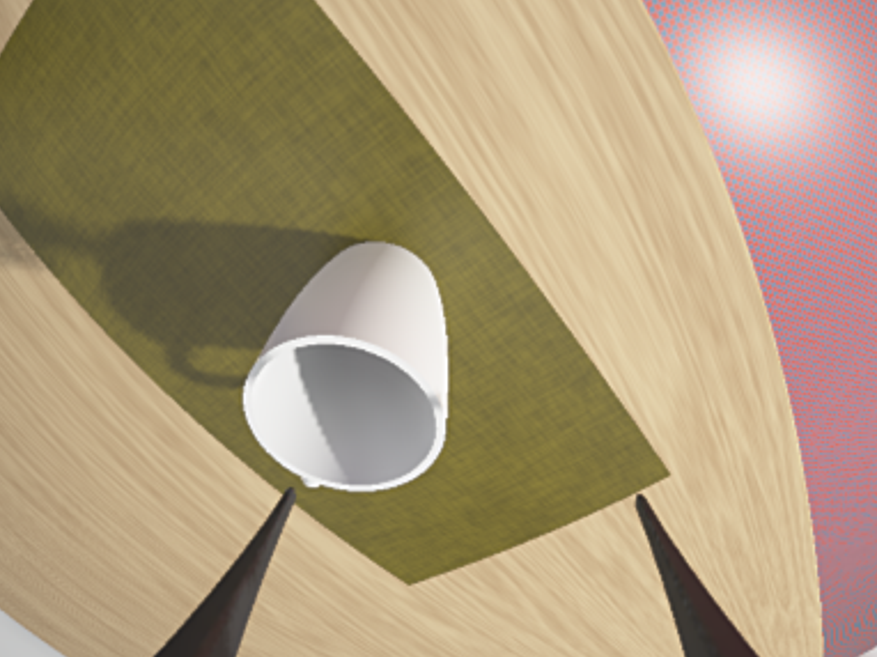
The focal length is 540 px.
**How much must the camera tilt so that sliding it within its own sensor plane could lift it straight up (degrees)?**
58°

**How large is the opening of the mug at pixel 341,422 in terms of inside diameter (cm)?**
6.7 cm

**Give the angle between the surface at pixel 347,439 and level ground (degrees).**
89°

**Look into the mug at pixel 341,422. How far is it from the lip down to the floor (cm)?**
8.8 cm

